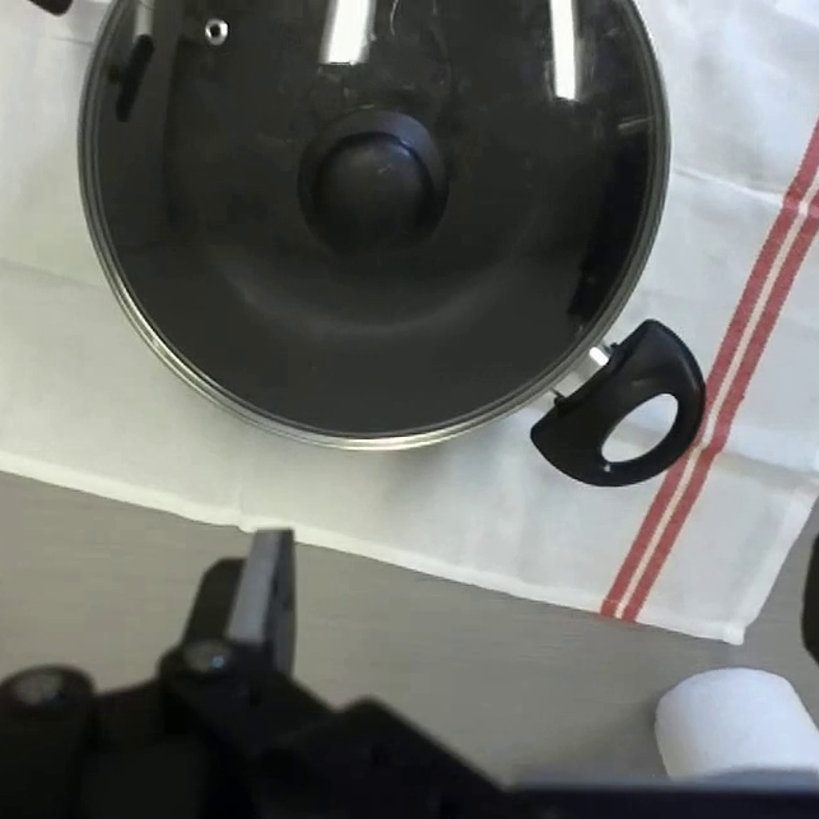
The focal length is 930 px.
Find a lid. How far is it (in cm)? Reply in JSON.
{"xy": [377, 167], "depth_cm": 33.5}
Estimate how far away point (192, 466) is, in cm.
55.9
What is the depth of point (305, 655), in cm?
61.0
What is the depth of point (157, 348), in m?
0.434
